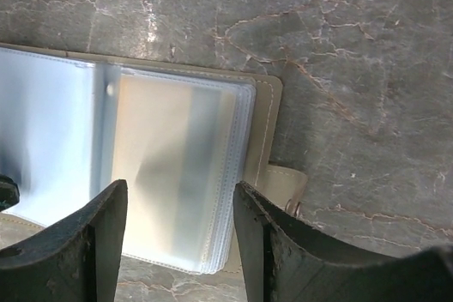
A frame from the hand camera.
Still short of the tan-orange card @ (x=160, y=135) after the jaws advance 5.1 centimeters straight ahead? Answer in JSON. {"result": false}
